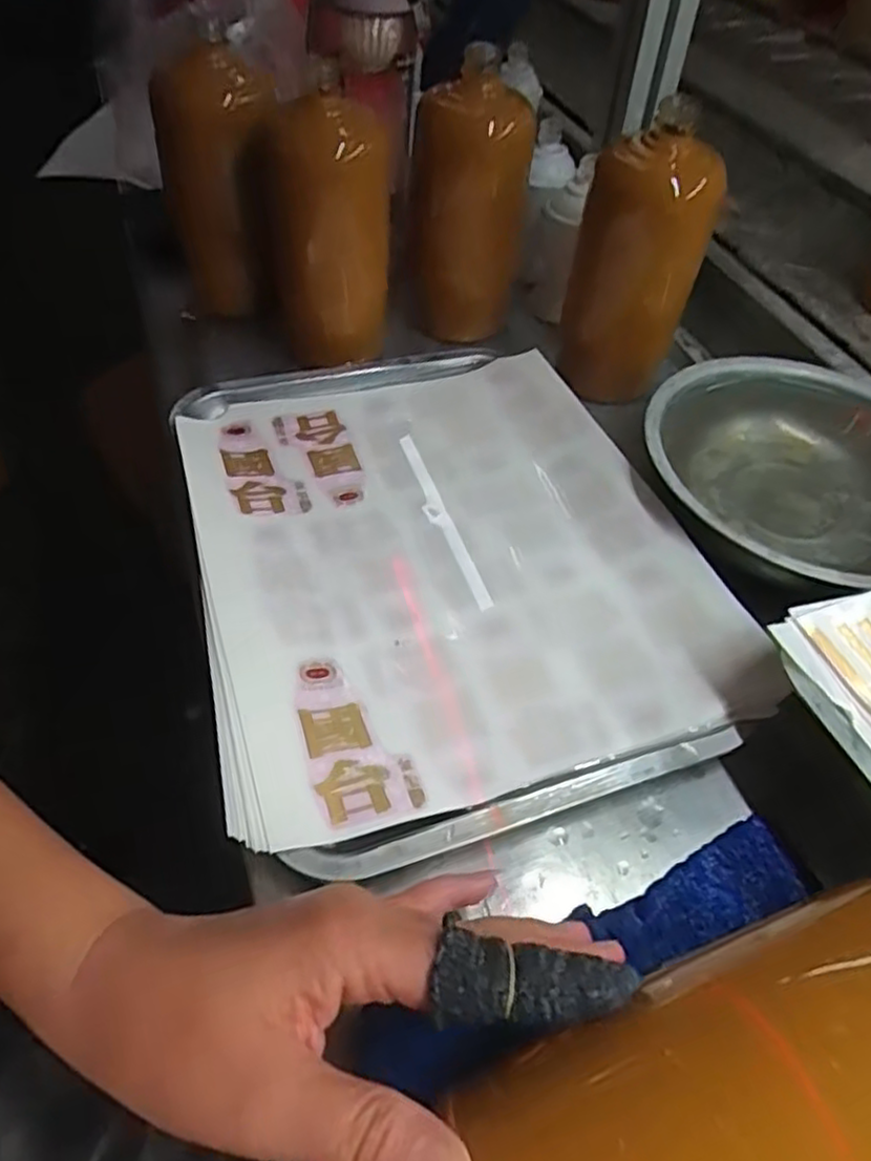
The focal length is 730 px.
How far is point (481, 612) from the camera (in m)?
0.41
